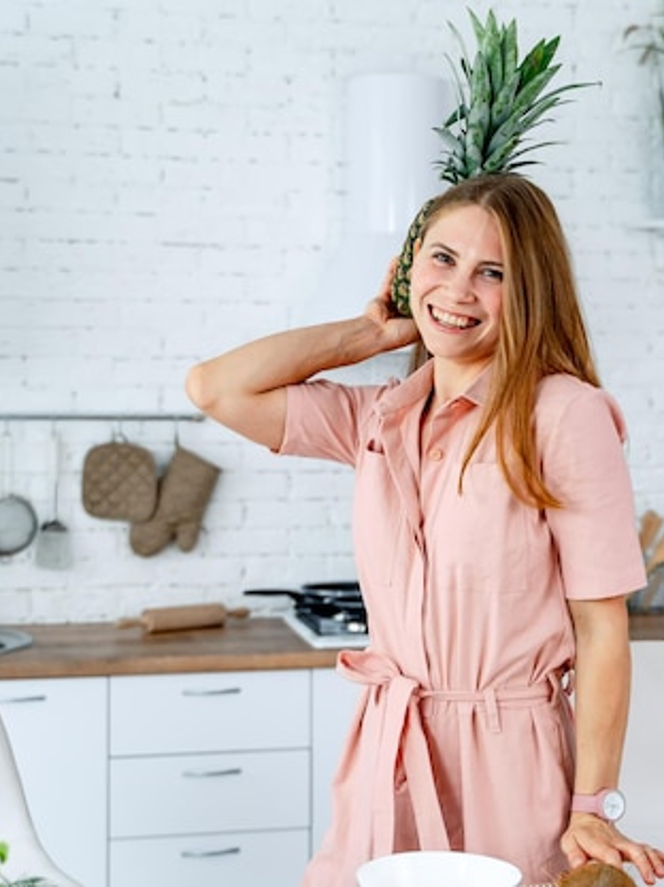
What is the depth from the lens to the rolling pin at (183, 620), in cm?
393.8
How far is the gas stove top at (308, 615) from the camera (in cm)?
393.8
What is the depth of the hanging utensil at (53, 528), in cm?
414.1
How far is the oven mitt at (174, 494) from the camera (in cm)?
418.8
